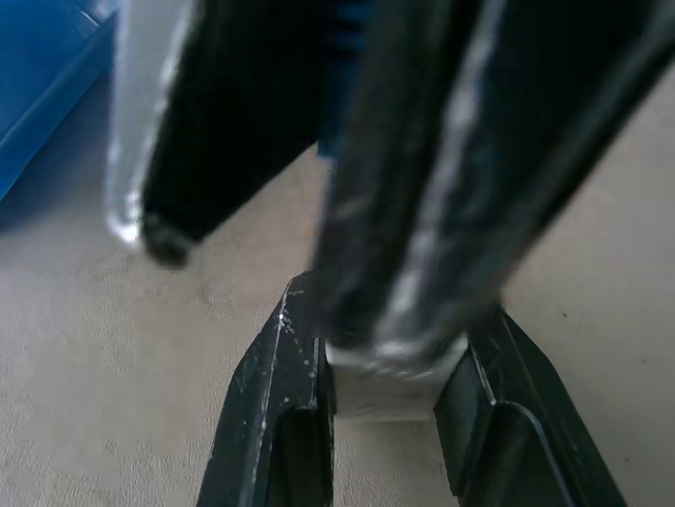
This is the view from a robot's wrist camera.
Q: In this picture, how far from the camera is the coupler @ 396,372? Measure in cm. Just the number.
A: 7.1
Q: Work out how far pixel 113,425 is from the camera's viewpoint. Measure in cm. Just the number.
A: 9.0
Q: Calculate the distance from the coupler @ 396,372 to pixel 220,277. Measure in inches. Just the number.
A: 2.4
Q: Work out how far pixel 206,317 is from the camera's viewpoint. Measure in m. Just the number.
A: 0.105
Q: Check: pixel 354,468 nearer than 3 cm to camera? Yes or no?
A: no
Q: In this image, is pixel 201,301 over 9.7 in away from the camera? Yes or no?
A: no
